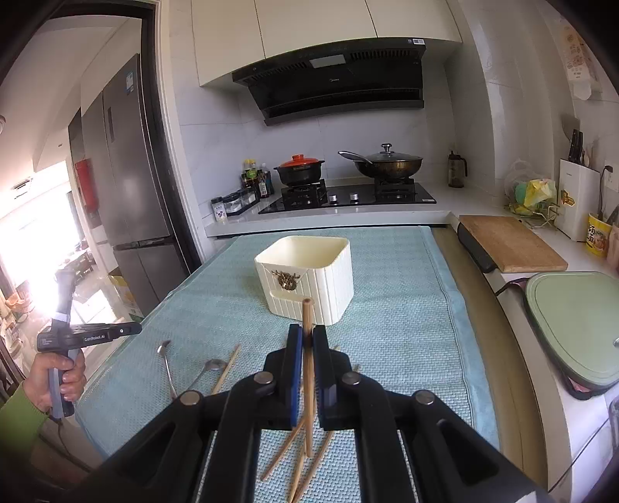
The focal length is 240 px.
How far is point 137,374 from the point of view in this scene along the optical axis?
1.206ft

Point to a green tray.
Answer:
(572, 317)

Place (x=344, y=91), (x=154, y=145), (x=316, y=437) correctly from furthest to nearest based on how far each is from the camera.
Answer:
(x=344, y=91), (x=154, y=145), (x=316, y=437)

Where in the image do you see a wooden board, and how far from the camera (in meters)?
(507, 241), 0.420 meters

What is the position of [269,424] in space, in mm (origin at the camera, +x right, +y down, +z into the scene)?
(-13, 54, 68)

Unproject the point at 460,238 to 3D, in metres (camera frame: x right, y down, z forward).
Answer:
(0.459, -0.085, 0.600)

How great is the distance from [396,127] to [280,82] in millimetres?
671

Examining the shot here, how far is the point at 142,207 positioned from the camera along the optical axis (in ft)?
3.38

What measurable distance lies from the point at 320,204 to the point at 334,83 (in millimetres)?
656

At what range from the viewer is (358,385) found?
7.7 cm

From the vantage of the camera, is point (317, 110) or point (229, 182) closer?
point (317, 110)

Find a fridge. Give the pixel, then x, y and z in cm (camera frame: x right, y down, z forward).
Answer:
(128, 181), at (-98.2, -47.4, 97.9)

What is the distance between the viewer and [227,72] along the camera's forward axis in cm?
81.2

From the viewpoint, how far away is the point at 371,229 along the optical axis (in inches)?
31.48

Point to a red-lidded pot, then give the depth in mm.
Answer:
(298, 170), 1041 mm

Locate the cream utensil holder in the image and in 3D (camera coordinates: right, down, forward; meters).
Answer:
(309, 282), at (0.006, 0.025, 0.400)

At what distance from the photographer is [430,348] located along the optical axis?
34.3 cm

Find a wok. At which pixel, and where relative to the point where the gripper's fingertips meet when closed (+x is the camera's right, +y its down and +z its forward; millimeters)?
(389, 163), offset (334, -459, 730)

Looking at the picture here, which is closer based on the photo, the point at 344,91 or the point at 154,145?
the point at 154,145

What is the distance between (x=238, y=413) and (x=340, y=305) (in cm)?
38.5

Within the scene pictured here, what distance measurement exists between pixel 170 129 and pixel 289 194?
2.147ft

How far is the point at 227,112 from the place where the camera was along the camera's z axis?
112.8 cm

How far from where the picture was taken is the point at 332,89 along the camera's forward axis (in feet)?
3.13
